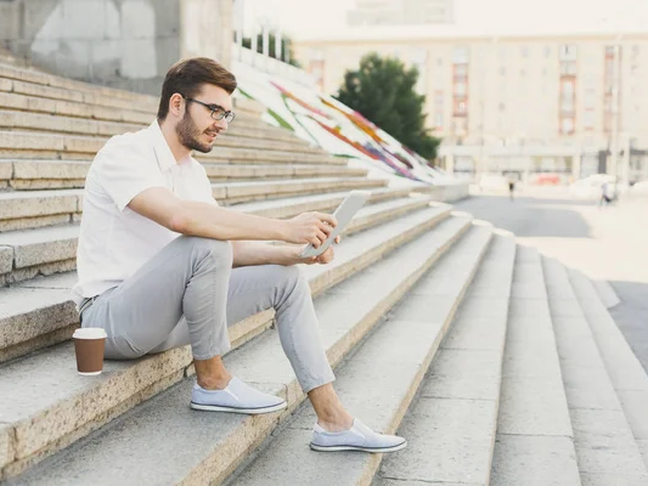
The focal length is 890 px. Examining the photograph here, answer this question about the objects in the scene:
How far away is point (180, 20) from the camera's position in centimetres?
1195

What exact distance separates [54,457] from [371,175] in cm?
1595

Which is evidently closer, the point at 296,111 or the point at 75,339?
the point at 75,339

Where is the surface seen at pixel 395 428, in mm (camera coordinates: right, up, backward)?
(318, -821, -3948)

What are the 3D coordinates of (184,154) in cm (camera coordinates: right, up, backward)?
(-51, 32, -326)

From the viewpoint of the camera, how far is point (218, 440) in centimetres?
287

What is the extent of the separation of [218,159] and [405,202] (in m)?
4.05

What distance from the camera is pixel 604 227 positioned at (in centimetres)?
2256

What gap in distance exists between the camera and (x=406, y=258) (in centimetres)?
824

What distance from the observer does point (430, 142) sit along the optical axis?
1632 inches

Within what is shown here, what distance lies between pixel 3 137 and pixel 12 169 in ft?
1.99

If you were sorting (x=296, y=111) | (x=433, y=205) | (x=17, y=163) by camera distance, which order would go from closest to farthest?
1. (x=17, y=163)
2. (x=433, y=205)
3. (x=296, y=111)

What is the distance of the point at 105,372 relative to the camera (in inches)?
116

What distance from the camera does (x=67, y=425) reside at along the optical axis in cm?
265

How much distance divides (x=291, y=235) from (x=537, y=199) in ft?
130

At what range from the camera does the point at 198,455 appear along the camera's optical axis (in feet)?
8.89

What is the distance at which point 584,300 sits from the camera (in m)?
10.3

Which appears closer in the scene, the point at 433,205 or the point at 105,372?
the point at 105,372

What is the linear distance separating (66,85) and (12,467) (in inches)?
279

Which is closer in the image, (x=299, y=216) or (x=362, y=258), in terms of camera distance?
(x=299, y=216)

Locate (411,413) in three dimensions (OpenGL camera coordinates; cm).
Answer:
(43, -84, -440)

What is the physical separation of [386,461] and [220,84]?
1675 mm

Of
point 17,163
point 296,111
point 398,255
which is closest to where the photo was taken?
point 17,163
